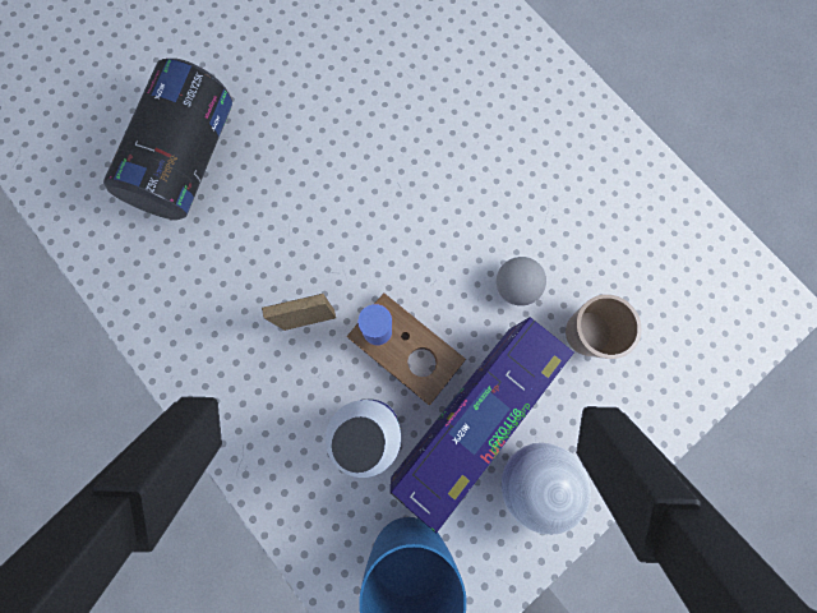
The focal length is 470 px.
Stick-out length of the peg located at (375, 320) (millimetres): 54
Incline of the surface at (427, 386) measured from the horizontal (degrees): 0
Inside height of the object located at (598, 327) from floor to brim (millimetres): 39
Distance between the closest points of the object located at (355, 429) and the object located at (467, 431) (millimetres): 14
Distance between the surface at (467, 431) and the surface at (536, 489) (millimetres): 65
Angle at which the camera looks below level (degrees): 79
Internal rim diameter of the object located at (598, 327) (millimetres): 47
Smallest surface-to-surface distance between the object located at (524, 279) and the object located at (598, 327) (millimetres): 32
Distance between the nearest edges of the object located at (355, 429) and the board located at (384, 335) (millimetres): 22
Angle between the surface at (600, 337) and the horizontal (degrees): 1
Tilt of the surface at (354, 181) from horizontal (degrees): 0
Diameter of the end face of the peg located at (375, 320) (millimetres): 25
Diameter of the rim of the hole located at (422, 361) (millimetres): 25
